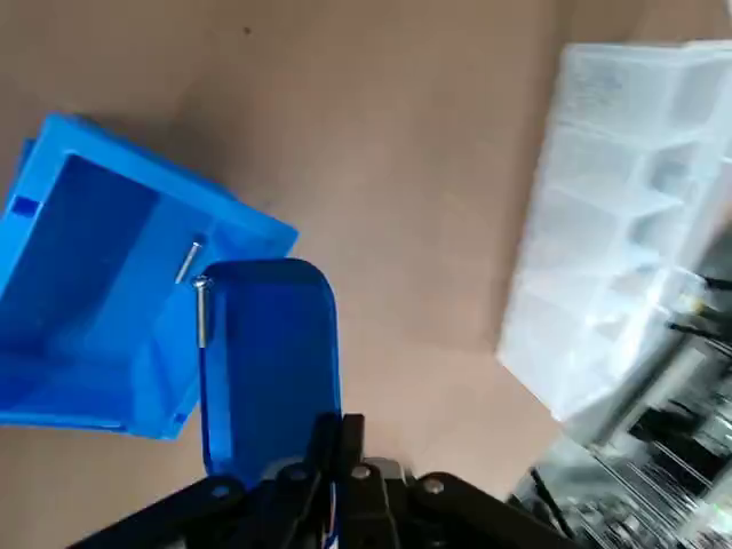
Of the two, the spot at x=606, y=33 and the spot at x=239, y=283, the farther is the spot at x=606, y=33.
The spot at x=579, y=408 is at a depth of 48.0 cm.
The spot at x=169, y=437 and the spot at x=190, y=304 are 7.9 cm apart.
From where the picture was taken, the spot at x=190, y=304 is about 27.9 cm away.
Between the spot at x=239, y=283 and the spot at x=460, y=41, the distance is 24.7 cm.
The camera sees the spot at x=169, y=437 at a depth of 24.9 cm.
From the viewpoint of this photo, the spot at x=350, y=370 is 41.5 cm away.
